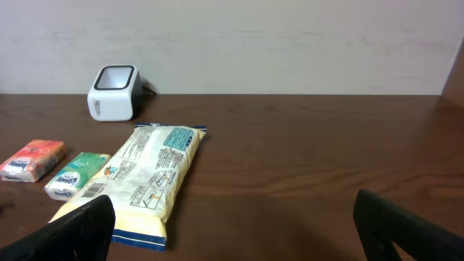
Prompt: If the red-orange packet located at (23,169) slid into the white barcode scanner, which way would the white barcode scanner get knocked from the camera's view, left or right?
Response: right

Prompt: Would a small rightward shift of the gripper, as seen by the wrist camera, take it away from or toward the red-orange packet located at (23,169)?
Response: away from

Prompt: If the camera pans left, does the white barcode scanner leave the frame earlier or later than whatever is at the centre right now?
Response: later

